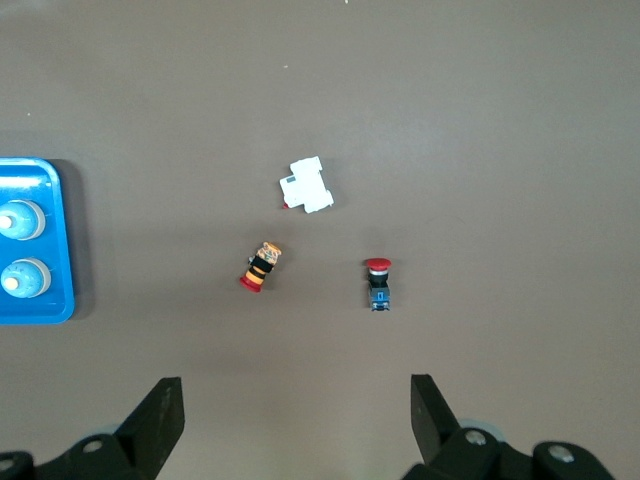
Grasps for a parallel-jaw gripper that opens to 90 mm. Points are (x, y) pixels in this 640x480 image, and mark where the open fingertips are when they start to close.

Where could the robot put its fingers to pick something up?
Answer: [[246, 255], [277, 272]]

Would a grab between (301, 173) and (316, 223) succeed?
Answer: No

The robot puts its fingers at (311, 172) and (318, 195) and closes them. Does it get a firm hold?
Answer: No

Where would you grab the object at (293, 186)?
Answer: [[278, 195], [329, 178]]

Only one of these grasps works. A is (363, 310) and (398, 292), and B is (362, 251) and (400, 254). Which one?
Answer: A

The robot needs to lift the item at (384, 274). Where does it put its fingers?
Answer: [[362, 282], [393, 282]]

